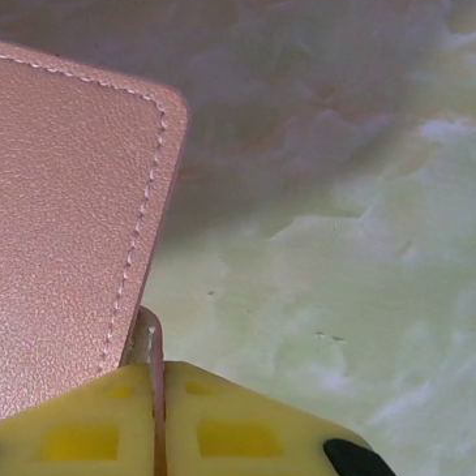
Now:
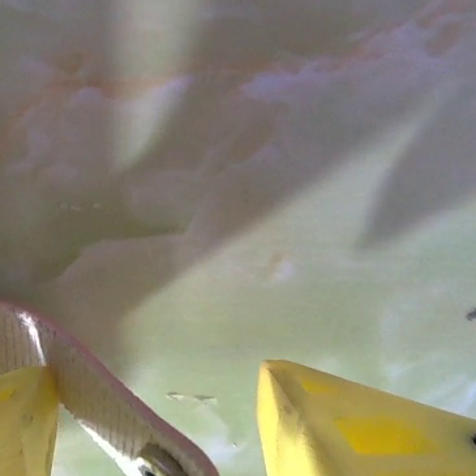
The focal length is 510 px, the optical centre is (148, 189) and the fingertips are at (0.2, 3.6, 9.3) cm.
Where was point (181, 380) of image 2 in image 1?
[327, 323]
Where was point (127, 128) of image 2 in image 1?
[346, 141]
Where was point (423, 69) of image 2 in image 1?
out of view
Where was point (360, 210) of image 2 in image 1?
[465, 221]
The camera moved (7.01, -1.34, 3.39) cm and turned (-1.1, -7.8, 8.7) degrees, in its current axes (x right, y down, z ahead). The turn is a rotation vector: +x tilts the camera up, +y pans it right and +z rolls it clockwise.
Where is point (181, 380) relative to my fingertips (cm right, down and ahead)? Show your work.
Same point in image 1: (327, 323)
Lens distortion: small
Without the rotation = (327, 323) rotated by (1.1, 7.8, -8.7) degrees = (427, 285)
Shift in x = 427 − 181 = 246 px
Pixels from centre = 427 − 148 = 279 px
Depth = (focal length × move right − pixels from centre × move ahead) ÷ shift = (510 × 7.01 − 279 × 3.39) ÷ 246 = (3575.1 − 945.81) ÷ 246 = 2629.29 ÷ 246 = 10.7 cm
Right of the camera = (x − centre x) × depth ÷ focal length = (181 − 148) × 10.7 ÷ 510 = 0.7 cm
Down from the camera = (y − centre y) × depth ÷ focal length = (380 − 189) × 10.7 ÷ 510 = 4.0 cm
Offset = (right, down, depth) − fingertips = (0.7, 4.0, 10.7) − (0.2, 3.6, 9.3) = (0.5, 0.4, 1.4) cm
Is that point where the fingertips would close? maybe
